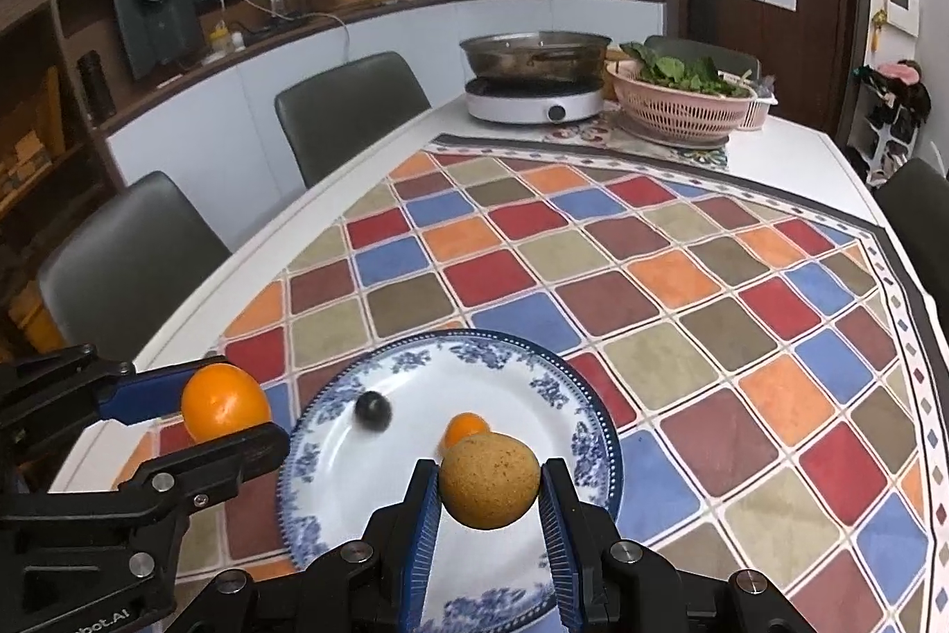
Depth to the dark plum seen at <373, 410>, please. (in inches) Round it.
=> approx. 11 in
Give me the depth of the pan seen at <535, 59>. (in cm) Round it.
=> approx. 52 cm
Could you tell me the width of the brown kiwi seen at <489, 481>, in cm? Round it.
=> approx. 3 cm
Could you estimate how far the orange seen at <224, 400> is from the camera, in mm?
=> approx. 124 mm
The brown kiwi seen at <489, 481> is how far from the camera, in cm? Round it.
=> approx. 10 cm
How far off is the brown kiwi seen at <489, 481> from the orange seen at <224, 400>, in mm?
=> approx. 93 mm
